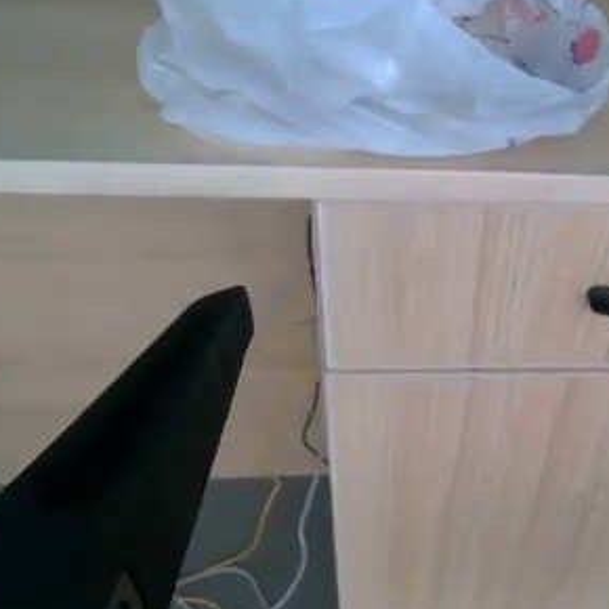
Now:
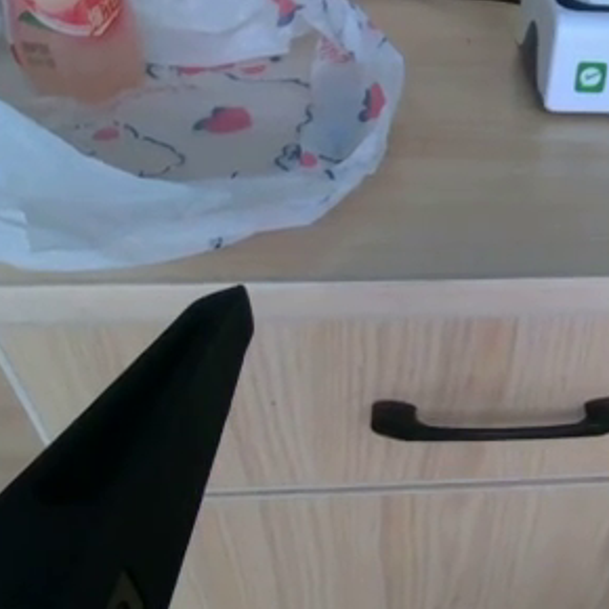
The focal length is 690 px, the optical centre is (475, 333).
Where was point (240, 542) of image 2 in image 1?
[440, 419]
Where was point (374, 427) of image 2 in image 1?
[587, 305]
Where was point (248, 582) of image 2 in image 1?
[433, 461]
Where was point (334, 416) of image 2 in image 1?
[557, 298]
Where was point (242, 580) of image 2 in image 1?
[429, 459]
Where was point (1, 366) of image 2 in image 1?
[315, 242]
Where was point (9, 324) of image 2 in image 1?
[338, 204]
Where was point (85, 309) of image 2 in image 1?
[405, 192]
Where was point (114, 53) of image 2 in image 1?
hidden
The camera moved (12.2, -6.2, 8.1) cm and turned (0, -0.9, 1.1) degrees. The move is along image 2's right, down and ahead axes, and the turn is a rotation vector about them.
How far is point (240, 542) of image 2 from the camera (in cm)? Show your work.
Match in image 1: (440, 419)
Lens distortion: small
Corrected for the turn = (440, 419) rotated by (0, 0.9, -1.1) degrees = (453, 419)
Disparity in x = 453 - 240 = 213 px
Pixels from centre = 453 - 475 = -22 px
Depth = (focal length × move right - pixels from centre × move ahead) / disparity = (690 × 12.2 - (-22) × 8.1) / 213 = (8418 - (-178.2)) / 213 = 8596.2 / 213 = 40.4 cm
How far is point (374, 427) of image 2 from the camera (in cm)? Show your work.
Match in image 1: (587, 305)
Lens distortion: small
Corrected for the turn = (587, 305) rotated by (0, 0.9, -1.1) degrees = (598, 303)
Disparity in x = 598 - 374 = 224 px
Pixels from centre = 598 - 475 = 123 px
Depth = (focal length × move right - pixels from centre × move ahead) / disparity = (690 × 12.2 - 123 × 8.1) / 224 = (8418 - 996.3) / 224 = 7421.7 / 224 = 33.1 cm
